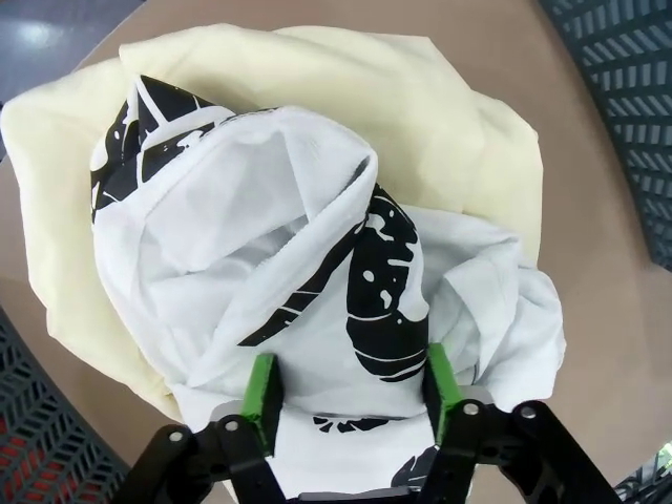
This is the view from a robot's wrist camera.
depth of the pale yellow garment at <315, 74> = 11.8 centimetres
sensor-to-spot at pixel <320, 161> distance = 10.2 centimetres
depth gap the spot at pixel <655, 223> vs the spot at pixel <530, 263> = 2.8 centimetres
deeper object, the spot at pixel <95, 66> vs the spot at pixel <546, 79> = the spot at pixel <546, 79>
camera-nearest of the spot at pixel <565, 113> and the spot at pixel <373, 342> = the spot at pixel <373, 342>
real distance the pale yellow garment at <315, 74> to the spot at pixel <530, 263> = 12.1 centimetres
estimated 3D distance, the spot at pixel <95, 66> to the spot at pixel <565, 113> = 24.5 centimetres
